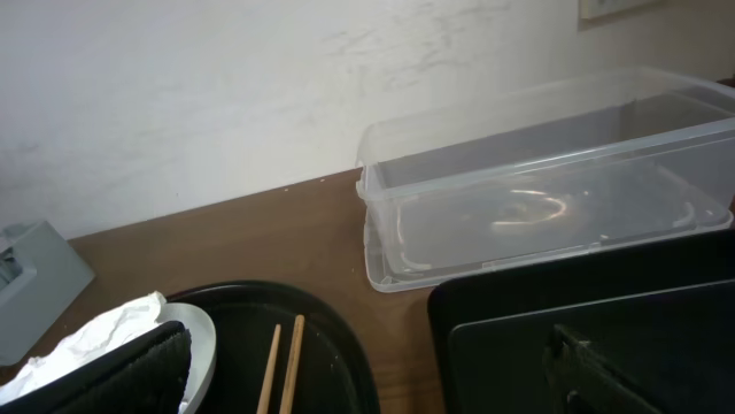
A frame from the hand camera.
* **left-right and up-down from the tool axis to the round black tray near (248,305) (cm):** left: 12.0, down: 18.0
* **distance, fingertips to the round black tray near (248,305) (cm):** 31.6
